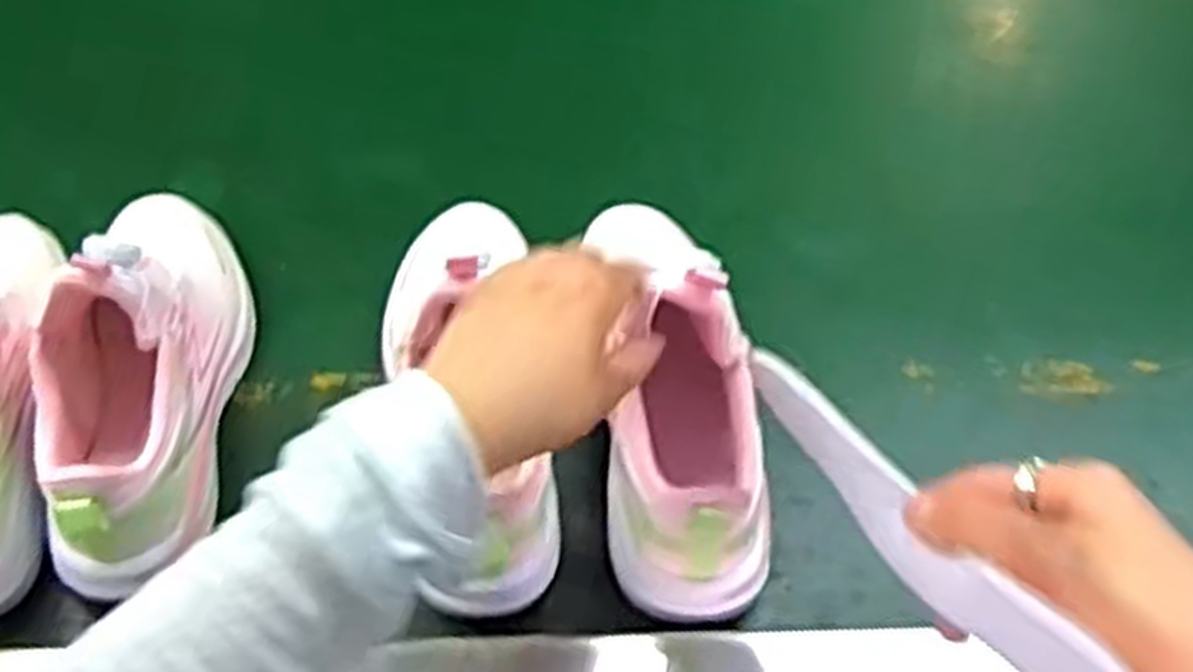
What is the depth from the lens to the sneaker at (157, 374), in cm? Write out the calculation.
Edges: (178, 193), (86, 598)
Physical span across the view ≈ 22.5 cm
Apparent span = sqrt((178 - 86)^2 + (598 - 193)^2) = 415 px
Focal length ≈ 1190 px
Depth = focal length * physical span / apparent span = 1190 * 22.5 / 415 = 64.5 cm
